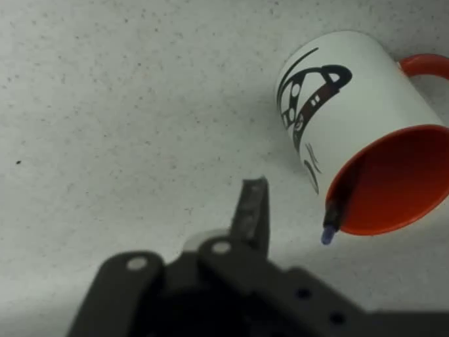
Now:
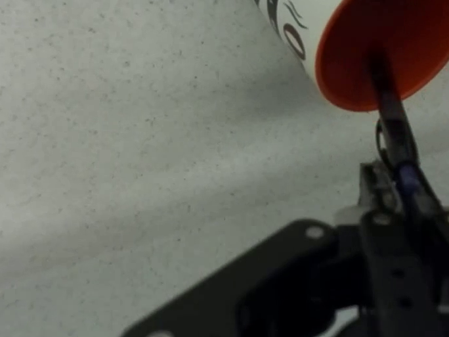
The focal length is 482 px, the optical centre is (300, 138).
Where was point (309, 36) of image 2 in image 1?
[322, 180]
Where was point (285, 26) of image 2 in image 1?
[305, 161]
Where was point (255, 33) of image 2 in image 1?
[285, 143]
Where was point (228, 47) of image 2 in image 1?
[260, 154]
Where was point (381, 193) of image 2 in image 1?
on the gripper
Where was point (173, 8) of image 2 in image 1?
[216, 126]
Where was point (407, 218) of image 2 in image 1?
on the gripper
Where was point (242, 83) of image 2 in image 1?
[271, 181]
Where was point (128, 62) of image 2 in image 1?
[175, 165]
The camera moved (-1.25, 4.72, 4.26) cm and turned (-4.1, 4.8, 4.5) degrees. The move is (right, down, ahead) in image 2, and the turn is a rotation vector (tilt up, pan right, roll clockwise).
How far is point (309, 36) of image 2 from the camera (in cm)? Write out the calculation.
Match in image 1: (322, 180)
Lens distortion: small
Corrected for the turn = (322, 180) rotated by (4.1, -4.8, -4.5) degrees = (283, 145)
Shift in y = 145 − 36 = 109 px
Pixels from centre = 145 − 138 = 7 px
Depth = (focal length × move down − pixels from centre × move ahead) / shift = (482 × 4.72 − 7 × 4.26) / 109 = (2275.04 − 29.82) / 109 = 2245.22 / 109 = 20.6 cm
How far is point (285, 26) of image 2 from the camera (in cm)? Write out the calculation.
Match in image 1: (305, 161)
Lens distortion: small
Corrected for the turn = (305, 161) rotated by (4.1, -4.8, -4.5) degrees = (265, 128)
Shift in y = 128 − 26 = 102 px
Pixels from centre = 128 − 138 = -10 px
Depth = (focal length × move down − pixels from centre × move ahead) / shift = (482 × 4.72 − (-10) × 4.26) / 102 = (2275.04 − (-42.6)) / 102 = 2317.64 / 102 = 22.7 cm
